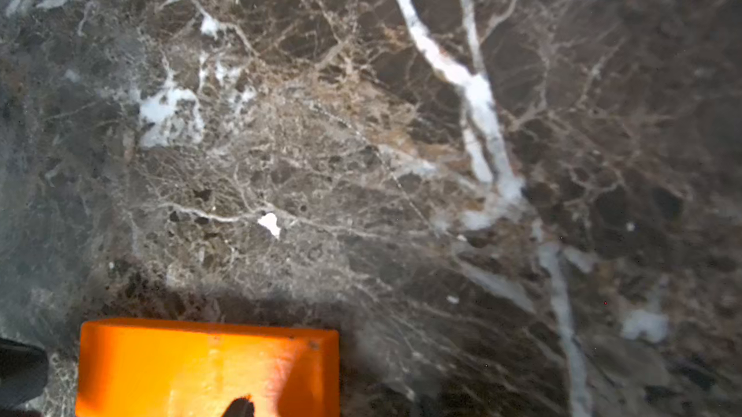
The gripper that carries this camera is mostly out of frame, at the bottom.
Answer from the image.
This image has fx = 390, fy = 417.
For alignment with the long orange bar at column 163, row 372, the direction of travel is left.
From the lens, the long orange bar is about 0.117 metres away.
